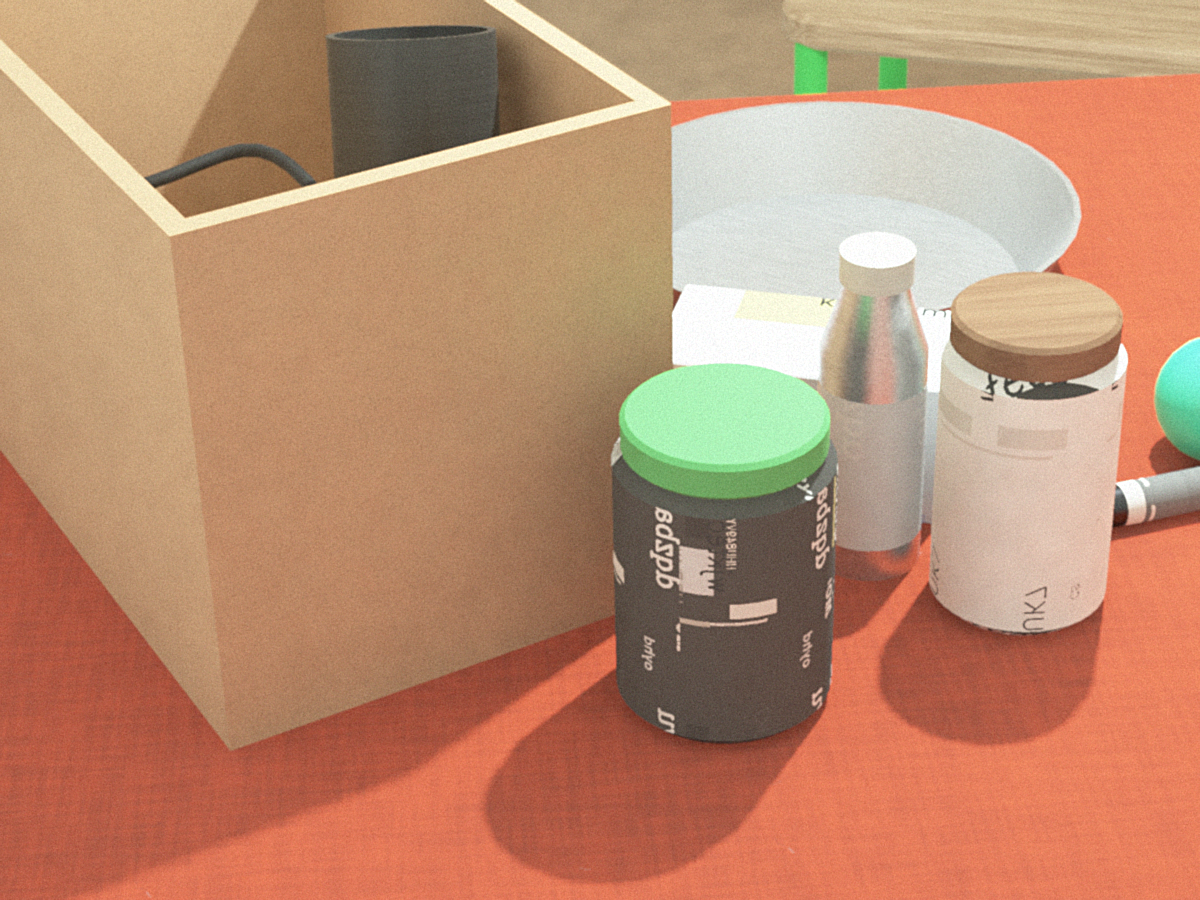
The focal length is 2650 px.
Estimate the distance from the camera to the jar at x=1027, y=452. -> approx. 101.7cm
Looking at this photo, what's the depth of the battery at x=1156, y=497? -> approx. 112.7cm
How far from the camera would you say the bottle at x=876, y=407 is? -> approx. 106.0cm
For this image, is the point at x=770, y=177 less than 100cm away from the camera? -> no
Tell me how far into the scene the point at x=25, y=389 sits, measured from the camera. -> approx. 113.6cm
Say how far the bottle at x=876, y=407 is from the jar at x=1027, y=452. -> approx. 7.1cm
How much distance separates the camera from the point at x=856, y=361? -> approx. 105.2cm
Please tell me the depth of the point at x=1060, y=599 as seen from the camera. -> approx. 105.4cm
